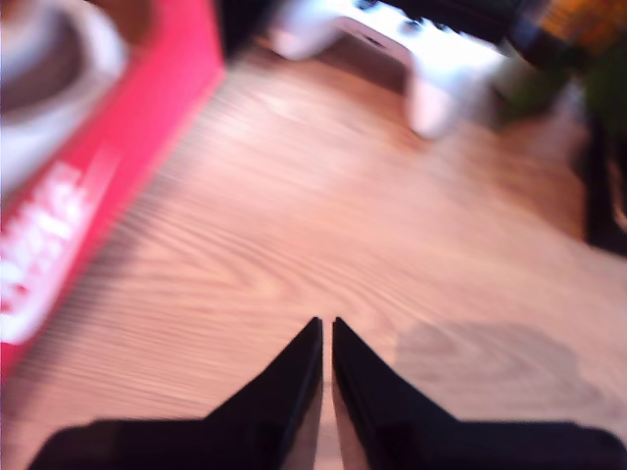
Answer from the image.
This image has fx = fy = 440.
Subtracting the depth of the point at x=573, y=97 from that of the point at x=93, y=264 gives -97 mm.
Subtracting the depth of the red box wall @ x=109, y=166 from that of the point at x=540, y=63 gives 72 mm.
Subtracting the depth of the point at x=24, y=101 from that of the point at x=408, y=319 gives 71 mm.
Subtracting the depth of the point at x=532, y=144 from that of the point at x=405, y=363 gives -82 mm.
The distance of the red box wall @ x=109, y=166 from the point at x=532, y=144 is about 307 mm.
